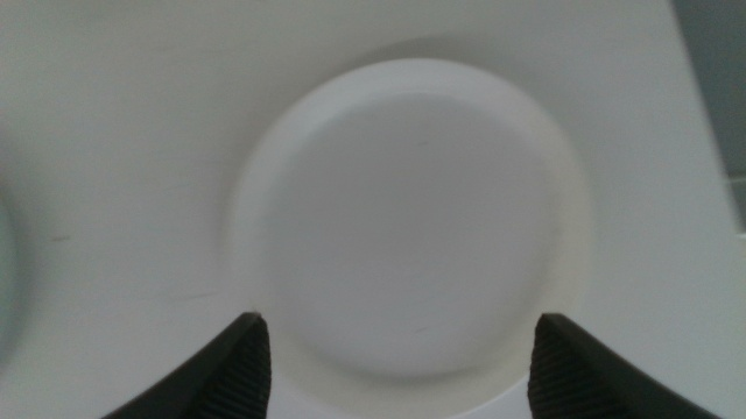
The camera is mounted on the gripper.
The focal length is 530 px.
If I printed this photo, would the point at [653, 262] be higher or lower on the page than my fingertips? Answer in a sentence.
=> In the photo, the point at [653, 262] appears higher than the fingertips.
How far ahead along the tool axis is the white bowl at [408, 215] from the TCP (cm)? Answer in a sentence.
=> The fingertips would draw even with the white bowl at [408, 215] after a forward move of 17.3cm.
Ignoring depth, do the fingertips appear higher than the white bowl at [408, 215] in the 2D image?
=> No.
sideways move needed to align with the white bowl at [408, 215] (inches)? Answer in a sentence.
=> The arm's lateral step to align the jaws with the white bowl at [408, 215] is 0.5in to the right.
